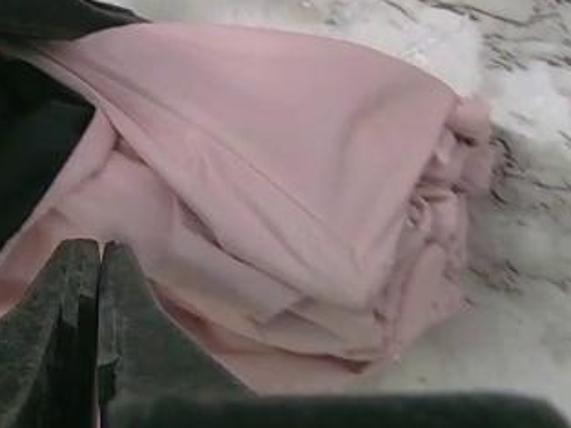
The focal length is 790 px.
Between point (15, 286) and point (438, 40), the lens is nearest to point (15, 286).
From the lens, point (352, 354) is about 17.7 centimeters away.
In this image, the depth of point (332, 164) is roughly 16.9 centimeters.
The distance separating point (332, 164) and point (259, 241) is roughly 2.3 centimeters.
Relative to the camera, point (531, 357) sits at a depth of 20.5 centimeters.
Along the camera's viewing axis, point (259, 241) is 16.2 centimeters out.
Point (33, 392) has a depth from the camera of 7.6 centimeters.
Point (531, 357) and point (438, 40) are 8.2 centimeters apart.
